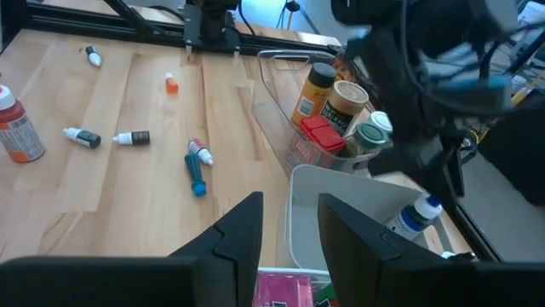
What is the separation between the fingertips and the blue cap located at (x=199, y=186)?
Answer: 27.5 cm
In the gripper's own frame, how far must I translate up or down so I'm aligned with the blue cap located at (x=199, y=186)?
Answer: down 11.0 cm
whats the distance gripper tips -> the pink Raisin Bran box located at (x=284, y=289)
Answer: 11.6 cm
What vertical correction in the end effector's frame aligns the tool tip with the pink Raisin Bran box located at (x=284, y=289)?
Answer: down 10.2 cm
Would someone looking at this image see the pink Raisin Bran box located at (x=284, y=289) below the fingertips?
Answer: yes
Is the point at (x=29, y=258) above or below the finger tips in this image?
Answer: below
